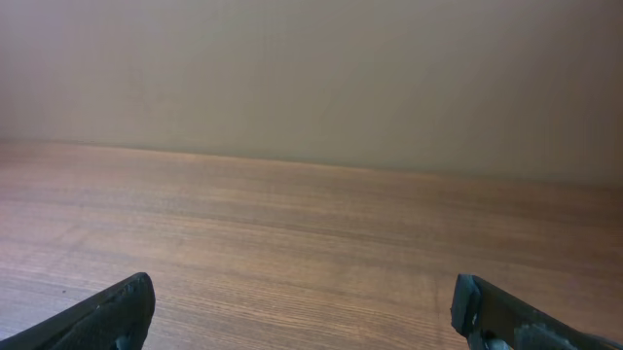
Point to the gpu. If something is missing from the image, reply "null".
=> null
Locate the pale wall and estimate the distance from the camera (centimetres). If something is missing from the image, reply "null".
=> (311, 79), 59.1 centimeters
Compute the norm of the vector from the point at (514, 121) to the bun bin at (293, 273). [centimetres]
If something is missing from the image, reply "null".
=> null
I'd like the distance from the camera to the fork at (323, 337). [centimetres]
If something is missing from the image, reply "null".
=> null
